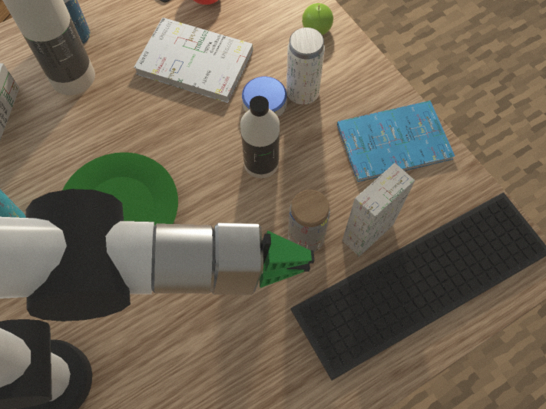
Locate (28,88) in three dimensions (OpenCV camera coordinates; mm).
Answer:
(-481, -228, 1140)

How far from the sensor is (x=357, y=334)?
0.919m

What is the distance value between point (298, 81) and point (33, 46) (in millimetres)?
469

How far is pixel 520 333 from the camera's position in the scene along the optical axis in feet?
6.096

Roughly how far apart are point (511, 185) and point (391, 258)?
1.294 meters

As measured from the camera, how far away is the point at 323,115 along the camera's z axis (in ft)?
3.651

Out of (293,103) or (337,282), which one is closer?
(337,282)

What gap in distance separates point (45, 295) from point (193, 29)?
80.7 cm

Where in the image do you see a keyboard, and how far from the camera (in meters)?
(418, 284), 0.954 meters

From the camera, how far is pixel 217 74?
3.696 ft

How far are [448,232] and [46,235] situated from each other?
700 mm

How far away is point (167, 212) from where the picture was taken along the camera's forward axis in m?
1.015

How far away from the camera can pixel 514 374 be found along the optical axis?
180.5cm

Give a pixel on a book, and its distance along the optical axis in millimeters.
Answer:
[395,140], 1075 millimeters

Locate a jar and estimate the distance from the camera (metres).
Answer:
(304, 65), 1.010 metres

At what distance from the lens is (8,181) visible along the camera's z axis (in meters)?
1.054

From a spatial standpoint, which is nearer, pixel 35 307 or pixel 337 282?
pixel 35 307

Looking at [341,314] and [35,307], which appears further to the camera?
[341,314]

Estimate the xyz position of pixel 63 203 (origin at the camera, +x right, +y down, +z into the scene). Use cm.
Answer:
(-19.1, -0.1, 52.5)

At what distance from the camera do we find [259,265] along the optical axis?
1.774 feet
